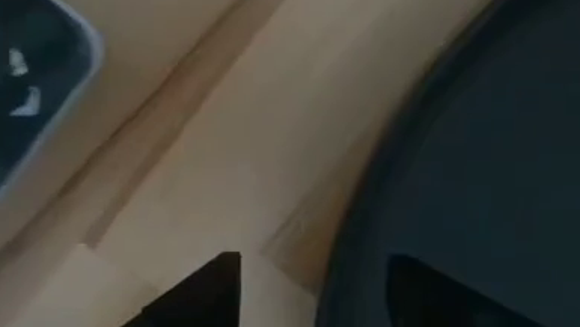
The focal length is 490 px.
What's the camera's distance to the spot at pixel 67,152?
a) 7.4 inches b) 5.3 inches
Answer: b
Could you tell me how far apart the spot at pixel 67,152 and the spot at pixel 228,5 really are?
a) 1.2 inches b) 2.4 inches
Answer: b
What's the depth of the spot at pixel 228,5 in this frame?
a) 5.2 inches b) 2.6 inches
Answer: a
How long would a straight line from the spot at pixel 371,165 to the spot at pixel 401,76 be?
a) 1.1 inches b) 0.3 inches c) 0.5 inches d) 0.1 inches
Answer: a
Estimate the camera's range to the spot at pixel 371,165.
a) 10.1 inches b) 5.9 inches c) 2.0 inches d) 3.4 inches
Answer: b
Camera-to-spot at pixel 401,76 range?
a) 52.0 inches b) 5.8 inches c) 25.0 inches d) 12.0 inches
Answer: b
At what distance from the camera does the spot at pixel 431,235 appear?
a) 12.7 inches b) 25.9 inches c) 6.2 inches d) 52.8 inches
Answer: c
